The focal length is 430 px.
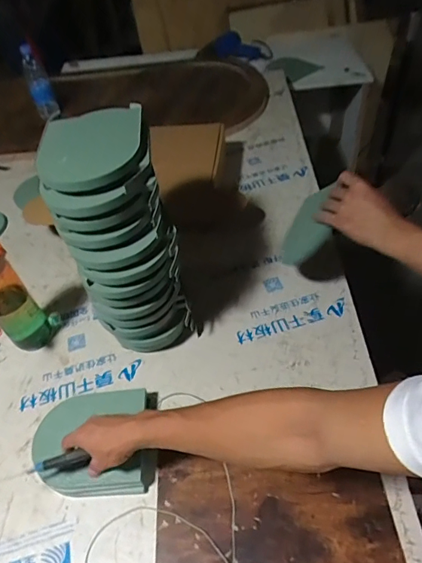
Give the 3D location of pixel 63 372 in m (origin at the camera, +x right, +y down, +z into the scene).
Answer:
(-0.270, 0.166, 0.793)

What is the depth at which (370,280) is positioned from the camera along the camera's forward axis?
1.020 m

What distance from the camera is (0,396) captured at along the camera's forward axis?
772 millimetres

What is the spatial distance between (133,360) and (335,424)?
49.7cm

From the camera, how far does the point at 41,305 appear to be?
895 millimetres

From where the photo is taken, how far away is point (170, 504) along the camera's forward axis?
62.0 cm

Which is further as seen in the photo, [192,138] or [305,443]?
[192,138]

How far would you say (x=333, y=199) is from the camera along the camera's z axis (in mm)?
710

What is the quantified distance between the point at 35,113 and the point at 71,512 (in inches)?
47.04

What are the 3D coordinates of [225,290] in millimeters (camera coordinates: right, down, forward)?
(31, 18, 923)

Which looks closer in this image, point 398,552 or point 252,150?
point 398,552

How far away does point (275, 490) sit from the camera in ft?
2.033

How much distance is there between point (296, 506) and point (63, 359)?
1.566 feet

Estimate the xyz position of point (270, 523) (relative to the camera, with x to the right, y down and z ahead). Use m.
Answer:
(0.081, 0.331, 0.594)

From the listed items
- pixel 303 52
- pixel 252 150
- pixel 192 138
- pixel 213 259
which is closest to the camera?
pixel 213 259

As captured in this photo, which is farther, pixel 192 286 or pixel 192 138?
pixel 192 138

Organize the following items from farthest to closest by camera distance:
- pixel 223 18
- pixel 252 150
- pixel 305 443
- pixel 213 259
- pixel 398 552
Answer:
pixel 223 18 → pixel 252 150 → pixel 213 259 → pixel 398 552 → pixel 305 443

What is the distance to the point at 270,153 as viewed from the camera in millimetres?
1207

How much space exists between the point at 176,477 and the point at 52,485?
183 millimetres

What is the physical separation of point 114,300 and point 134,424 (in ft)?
0.647

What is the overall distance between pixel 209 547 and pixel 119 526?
13.2cm

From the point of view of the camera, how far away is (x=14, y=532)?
623 millimetres

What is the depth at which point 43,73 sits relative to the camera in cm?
125.8
